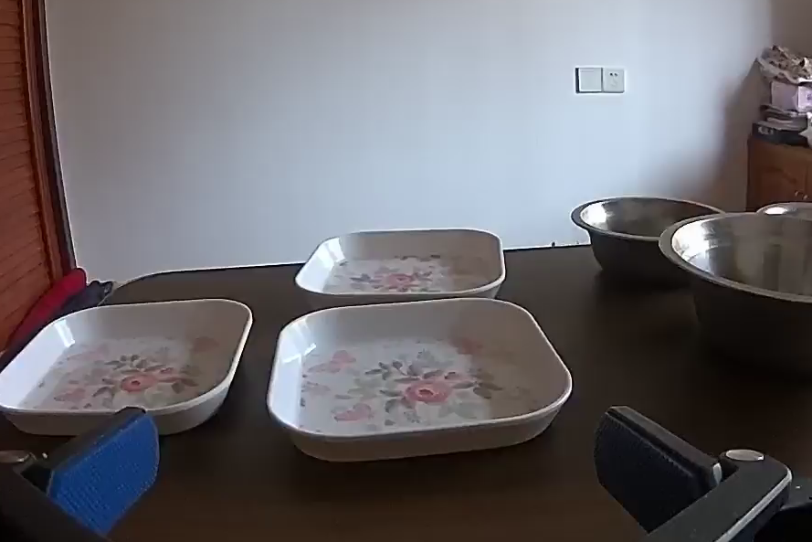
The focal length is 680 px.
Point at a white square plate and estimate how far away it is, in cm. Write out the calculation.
Location: (437, 375)
Edges: (269, 390), (565, 367)
Span in the image = sqrt((565 - 269)^2 + (390 - 367)^2) = 297 px
True span: about 14.6 cm
Distance from the camera = focal length * true span / span in the image = 680 * 14.6 / 297 = 33.4 cm
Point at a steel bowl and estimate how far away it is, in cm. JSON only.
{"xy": [783, 313], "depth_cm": 29.7}
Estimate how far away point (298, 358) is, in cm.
38.9
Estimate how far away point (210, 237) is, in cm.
227.5
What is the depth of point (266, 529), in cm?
24.3
